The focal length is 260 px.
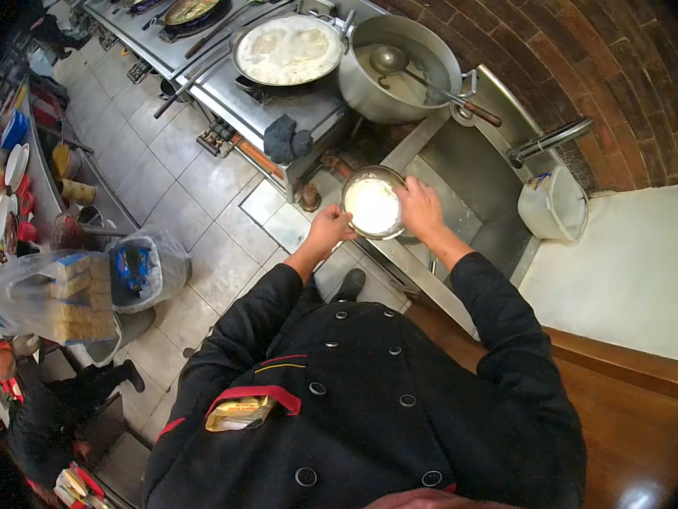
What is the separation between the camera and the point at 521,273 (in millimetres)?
729

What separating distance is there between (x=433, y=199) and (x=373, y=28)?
62.6 cm

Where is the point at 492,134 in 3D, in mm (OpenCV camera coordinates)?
(520, -416, 712)

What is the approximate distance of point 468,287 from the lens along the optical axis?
390 mm

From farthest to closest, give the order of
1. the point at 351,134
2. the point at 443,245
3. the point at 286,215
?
1. the point at 286,215
2. the point at 351,134
3. the point at 443,245

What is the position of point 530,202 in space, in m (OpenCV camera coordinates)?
(0.611, -0.169, 0.659)

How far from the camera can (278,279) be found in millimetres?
441

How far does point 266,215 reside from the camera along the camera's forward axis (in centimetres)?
145.7

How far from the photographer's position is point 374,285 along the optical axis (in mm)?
1522

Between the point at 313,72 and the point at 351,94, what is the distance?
146 millimetres

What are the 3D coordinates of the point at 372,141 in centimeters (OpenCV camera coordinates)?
(18.9, -66.2, 142.1)

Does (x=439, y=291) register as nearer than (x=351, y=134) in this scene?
Yes

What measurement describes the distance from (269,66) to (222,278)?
1.152 metres

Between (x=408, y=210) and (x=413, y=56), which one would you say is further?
(x=413, y=56)

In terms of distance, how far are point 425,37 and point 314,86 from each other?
1.303 ft

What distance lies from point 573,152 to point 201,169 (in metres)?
1.853

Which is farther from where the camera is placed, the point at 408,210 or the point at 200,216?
the point at 200,216

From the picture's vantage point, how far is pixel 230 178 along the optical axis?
1.425 m

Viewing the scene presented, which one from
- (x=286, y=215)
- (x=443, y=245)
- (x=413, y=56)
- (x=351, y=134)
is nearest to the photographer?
(x=443, y=245)

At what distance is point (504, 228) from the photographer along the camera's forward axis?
97.0 cm

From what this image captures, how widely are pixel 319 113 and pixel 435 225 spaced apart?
1.730 feet

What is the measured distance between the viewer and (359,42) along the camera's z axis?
0.630 metres

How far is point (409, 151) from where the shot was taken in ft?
2.249
